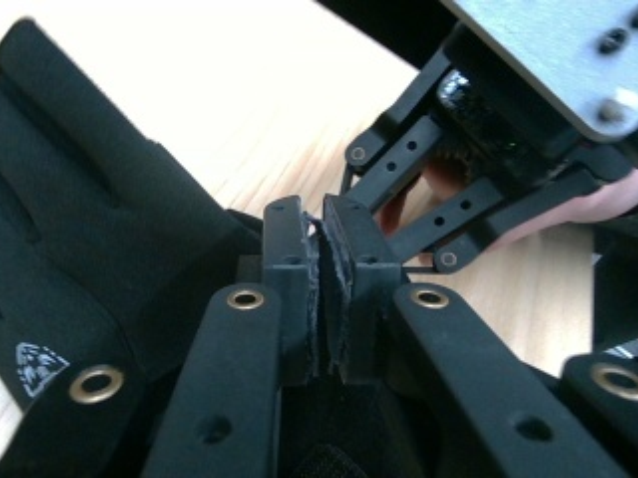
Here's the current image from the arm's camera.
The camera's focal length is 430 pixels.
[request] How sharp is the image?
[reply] The image is somewhat soft and grainy, with little fine detail.
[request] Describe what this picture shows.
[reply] A black gripper's jaws are closed around a dark fabric item over a pale wooden surface, with another jointed black gripper and part of a person's hand behind it.
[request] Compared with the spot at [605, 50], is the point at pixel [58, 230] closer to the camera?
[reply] no
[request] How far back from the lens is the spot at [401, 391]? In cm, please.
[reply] about 7.1 centimetres
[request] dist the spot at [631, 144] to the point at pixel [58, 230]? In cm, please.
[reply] about 18.2 centimetres
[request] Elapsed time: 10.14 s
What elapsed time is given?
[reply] The elapsed time given is 10.14 s.
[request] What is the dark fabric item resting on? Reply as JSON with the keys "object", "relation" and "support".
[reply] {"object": "dark fabric item", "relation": "on", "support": "light wooden surface"}
